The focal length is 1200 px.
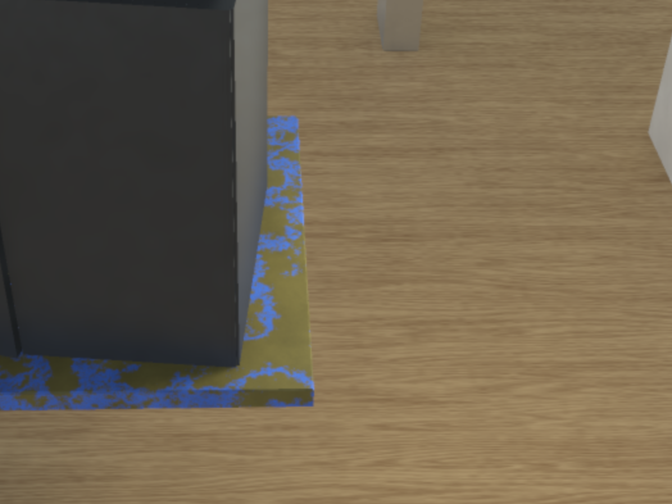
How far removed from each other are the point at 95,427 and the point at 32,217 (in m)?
0.96

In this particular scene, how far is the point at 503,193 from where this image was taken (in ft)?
9.12

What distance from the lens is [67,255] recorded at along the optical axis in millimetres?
1309

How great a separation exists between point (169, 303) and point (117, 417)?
902 millimetres

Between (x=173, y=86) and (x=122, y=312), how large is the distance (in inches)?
12.19

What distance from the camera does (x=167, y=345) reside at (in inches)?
54.62

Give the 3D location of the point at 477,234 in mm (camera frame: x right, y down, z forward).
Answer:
(314, -40, 2656)

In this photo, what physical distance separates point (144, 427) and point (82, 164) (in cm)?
102.8

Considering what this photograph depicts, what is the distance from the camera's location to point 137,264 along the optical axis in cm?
131.2

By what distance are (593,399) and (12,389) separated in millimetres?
1256

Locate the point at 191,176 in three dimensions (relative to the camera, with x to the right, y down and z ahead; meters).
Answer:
(-0.148, -0.078, 1.234)

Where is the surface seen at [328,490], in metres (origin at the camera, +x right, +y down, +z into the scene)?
(-0.012, 0.414, 2.074)

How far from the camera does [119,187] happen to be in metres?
1.25

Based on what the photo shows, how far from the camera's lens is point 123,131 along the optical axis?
1203mm

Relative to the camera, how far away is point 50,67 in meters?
1.16

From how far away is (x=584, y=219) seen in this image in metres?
2.71

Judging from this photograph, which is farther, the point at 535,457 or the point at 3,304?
the point at 535,457

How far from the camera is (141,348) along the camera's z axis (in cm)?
139.2

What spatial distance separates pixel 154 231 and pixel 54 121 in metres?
0.16
